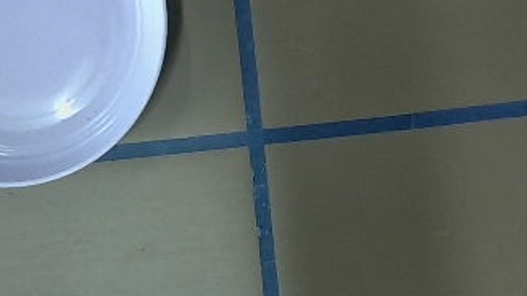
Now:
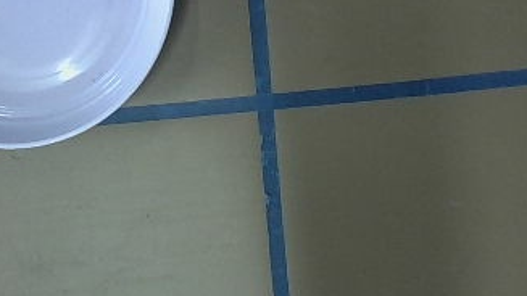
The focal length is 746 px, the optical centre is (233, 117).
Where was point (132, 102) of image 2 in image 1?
[127, 139]
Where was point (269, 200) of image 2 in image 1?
[262, 233]
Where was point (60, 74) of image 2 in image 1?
[56, 113]
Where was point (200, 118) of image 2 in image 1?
[193, 154]
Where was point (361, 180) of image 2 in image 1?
[351, 212]
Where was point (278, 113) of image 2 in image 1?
[268, 148]
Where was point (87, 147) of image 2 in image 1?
[83, 183]
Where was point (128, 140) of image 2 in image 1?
[122, 176]
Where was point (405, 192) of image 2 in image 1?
[393, 223]
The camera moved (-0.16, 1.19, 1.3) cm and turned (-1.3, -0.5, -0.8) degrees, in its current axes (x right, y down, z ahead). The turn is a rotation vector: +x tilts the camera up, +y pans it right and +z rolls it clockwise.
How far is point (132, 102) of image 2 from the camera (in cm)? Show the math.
In image 1: (127, 139)
Lens distortion: small
With the camera's turn undone = (127, 139) rotated by (1.3, 0.5, 0.8) degrees = (133, 121)
Shift in y = 121 - 102 = 19 px
Pixels from centre = 121 - 117 = 4 px
Depth = (focal length * move down - pixels from centre * move ahead) / shift = (746 * 1.19 - 4 * 1.3) / 19 = (887.74 - 5.2) / 19 = 882.54 / 19 = 46.4 cm
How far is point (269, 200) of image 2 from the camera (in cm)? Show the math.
In image 1: (262, 233)
Lens distortion: small
With the camera's turn undone = (262, 233) rotated by (1.3, 0.5, 0.8) degrees = (267, 216)
Shift in y = 216 - 200 = 16 px
Pixels from centre = 216 - 117 = 99 px
Depth = (focal length * move down - pixels from centre * move ahead) / shift = (746 * 1.19 - 99 * 1.3) / 16 = (887.74 - 128.7) / 16 = 759.04 / 16 = 47.4 cm
